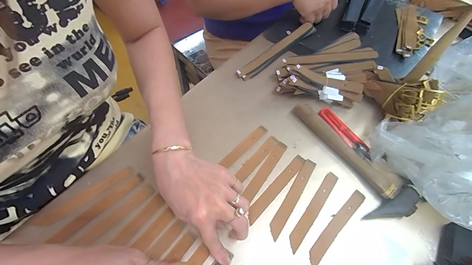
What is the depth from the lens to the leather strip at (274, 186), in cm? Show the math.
Opposite edges: (302, 157), (249, 218)
Physical span parallel to the image plane ≈ 11.7 cm
Span in the image = sqrt((302 - 249)^2 + (218 - 157)^2) = 81 px
Focal length ≈ 240 px
Depth = focal length * physical span / span in the image = 240 * 11.7 / 81 = 34.7 cm
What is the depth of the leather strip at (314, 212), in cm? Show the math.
Opposite edges: (334, 174), (290, 247)
Physical span parallel to the image plane ≈ 11.6 cm
Span in the image = sqrt((334 - 290)^2 + (247 - 174)^2) = 85 px
Depth = focal length * physical span / span in the image = 240 * 11.6 / 85 = 32.8 cm
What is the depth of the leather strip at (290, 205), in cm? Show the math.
Opposite edges: (312, 161), (271, 234)
Physical span parallel to the image plane ≈ 11.7 cm
Span in the image = sqrt((312 - 271)^2 + (234 - 161)^2) = 84 px
Depth = focal length * physical span / span in the image = 240 * 11.7 / 84 = 33.4 cm
